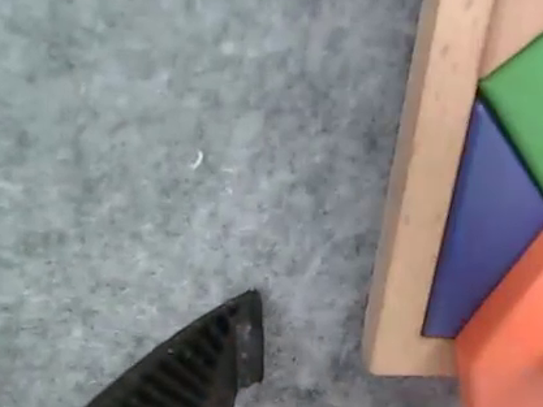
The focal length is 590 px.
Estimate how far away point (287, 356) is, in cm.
12.5
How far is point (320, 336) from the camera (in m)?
0.12
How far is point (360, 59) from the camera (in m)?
0.10
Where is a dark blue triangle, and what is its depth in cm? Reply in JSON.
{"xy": [499, 212], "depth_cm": 11.0}
